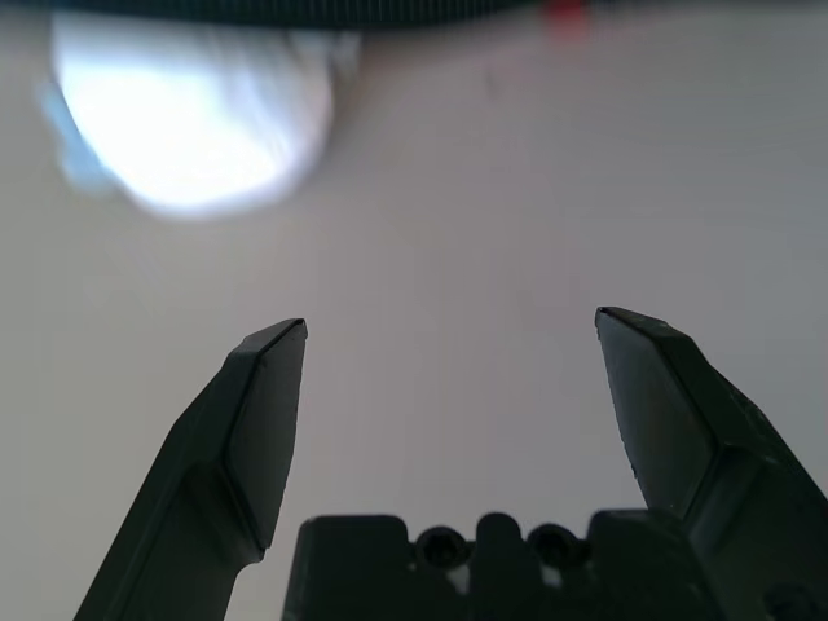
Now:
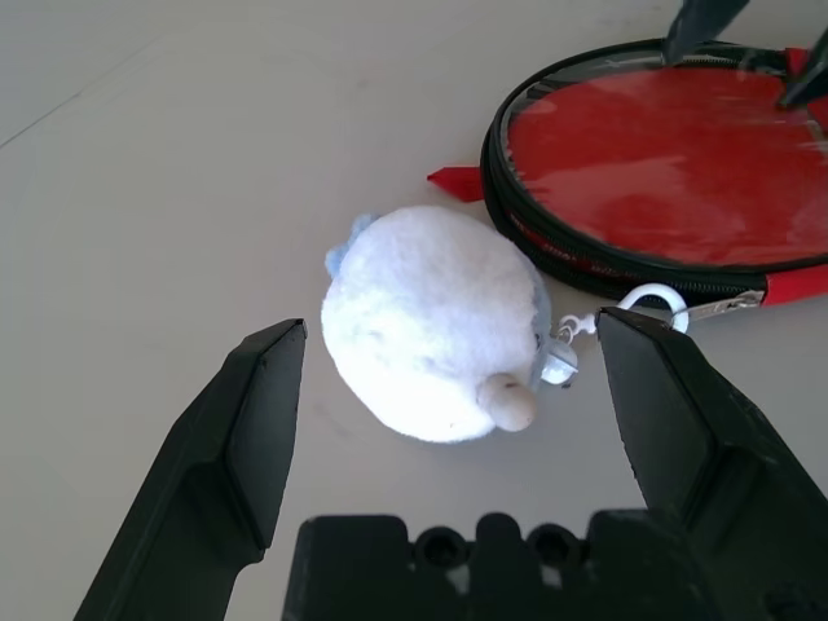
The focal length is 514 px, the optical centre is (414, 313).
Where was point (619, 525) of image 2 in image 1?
on the gripper
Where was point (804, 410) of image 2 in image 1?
[754, 88]
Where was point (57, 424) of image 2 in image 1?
out of view
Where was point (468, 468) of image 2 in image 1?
[410, 180]
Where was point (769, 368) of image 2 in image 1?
[725, 48]
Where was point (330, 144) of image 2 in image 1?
out of view
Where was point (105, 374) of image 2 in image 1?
[31, 134]
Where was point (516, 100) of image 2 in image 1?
out of view
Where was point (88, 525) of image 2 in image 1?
[52, 272]
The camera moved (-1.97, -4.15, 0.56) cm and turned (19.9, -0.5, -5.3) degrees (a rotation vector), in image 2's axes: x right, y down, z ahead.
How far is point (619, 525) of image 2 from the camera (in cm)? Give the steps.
Match in image 1: it moves with the camera, so can't triangulate
Depth by eye ≈ 6.3 cm
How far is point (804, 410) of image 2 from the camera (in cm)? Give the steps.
Match in image 1: (754, 88)
Lens distortion: small
With the camera's turn undone = (754, 88) rotated by (-19.9, 0.5, 5.3) degrees = (745, 308)
Shift in y = 308 - 410 = -102 px
Pixels from centre = 308 - 313 = -5 px
Depth = (focal length × move down - pixels from centre × move ahead) / shift = (514 × (-4.15) - (-5) × 0.56) / (-102) = (-2133.1 - (-2.8)) / (-102) = -2130.3 / (-102) = 20.9 cm
